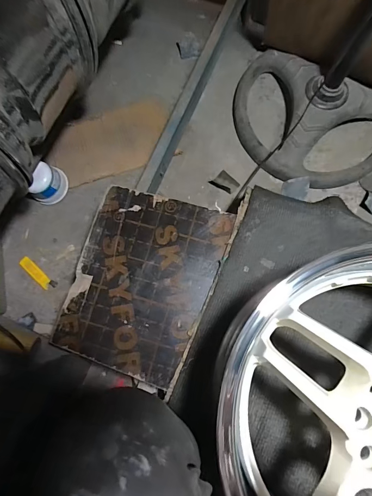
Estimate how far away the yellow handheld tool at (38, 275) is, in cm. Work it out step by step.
Edges: (22, 258), (54, 287)
Real size across the line of sight ≈ 10.2 cm
Size in pixels = √((54 − 22)² + (287 − 258)²) = 43 px
Focal length ≈ 310 px
Depth = focal length × real size / size in pixels = 310 × 10.2 / 43 = 73.5 cm
